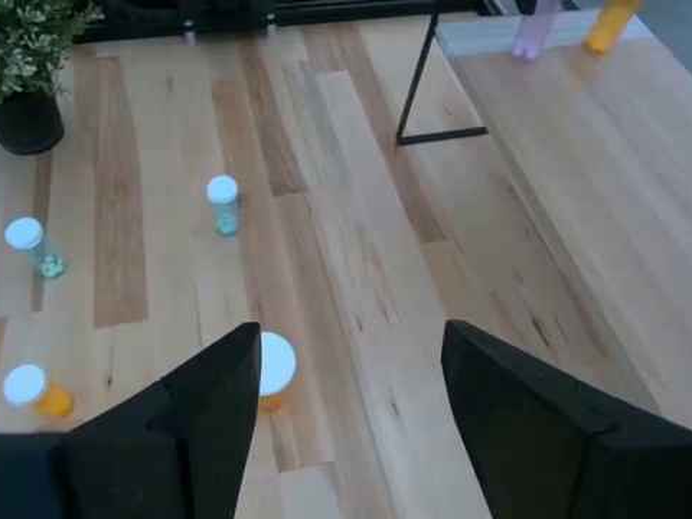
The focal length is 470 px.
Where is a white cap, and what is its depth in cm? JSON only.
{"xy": [280, 362], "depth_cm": 32.7}
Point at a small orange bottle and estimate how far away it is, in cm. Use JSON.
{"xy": [30, 391], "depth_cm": 31.1}
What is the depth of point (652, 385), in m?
0.251
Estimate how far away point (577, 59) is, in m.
0.395
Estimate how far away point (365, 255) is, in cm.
45.6
